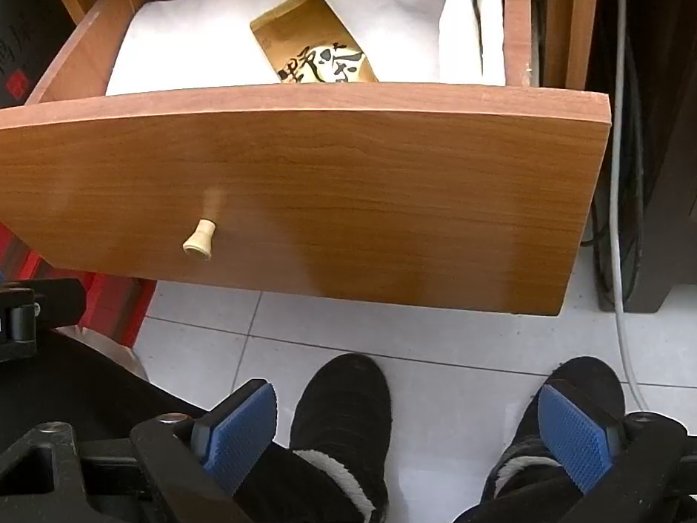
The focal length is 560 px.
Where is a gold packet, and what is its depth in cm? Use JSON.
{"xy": [307, 43], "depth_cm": 33.7}
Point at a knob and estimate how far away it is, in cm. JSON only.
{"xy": [200, 243], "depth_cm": 25.7}
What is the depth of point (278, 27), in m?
0.351
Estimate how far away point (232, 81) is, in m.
0.347
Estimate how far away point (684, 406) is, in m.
0.525
